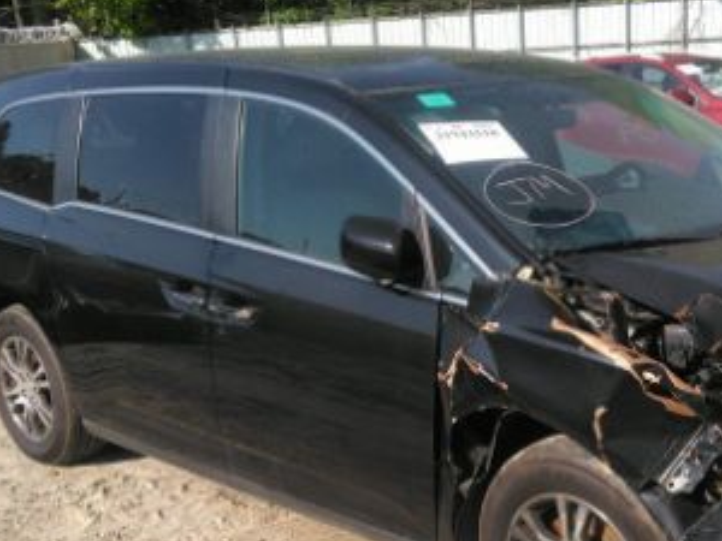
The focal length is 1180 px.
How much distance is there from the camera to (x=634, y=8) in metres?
30.3

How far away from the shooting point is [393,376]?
3.78 m

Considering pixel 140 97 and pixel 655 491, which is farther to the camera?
pixel 140 97

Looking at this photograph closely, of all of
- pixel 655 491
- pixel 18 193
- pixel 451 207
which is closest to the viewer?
pixel 655 491

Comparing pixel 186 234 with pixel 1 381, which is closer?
pixel 186 234

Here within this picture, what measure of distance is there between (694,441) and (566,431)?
394mm

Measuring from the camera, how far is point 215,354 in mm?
4417

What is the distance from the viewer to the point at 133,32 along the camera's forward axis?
43.7 m

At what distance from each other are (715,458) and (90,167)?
10.3ft

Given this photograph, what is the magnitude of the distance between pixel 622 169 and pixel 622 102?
0.59 meters

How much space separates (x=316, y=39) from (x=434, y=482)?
32.7 m

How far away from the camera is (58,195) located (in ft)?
17.5

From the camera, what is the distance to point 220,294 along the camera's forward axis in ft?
14.3

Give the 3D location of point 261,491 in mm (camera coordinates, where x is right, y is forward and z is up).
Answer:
(-378, 4463, -841)

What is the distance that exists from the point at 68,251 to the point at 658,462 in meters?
2.95

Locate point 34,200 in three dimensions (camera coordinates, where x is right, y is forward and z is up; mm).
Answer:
(-1452, 5480, 304)

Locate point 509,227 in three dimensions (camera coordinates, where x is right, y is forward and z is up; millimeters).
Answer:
(465, 3685, 135)

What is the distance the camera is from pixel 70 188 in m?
5.27

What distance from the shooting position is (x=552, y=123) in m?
4.30

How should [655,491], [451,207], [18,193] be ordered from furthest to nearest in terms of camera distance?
[18,193], [451,207], [655,491]

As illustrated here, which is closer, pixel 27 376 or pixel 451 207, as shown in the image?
pixel 451 207

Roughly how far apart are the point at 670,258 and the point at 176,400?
206 cm

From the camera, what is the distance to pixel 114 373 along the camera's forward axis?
16.5 feet
